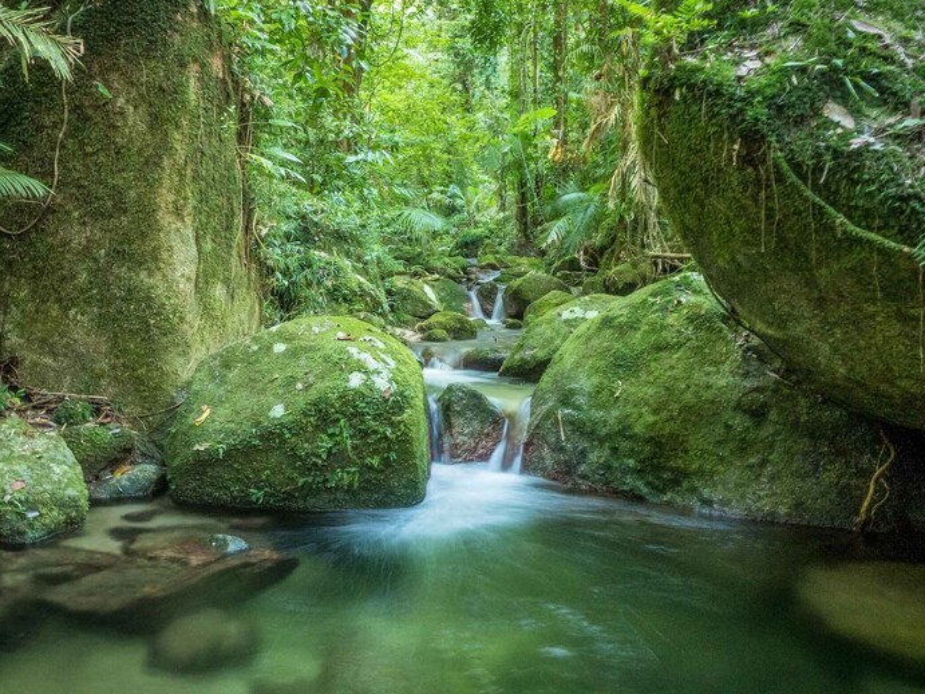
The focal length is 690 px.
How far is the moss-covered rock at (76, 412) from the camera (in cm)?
480.9
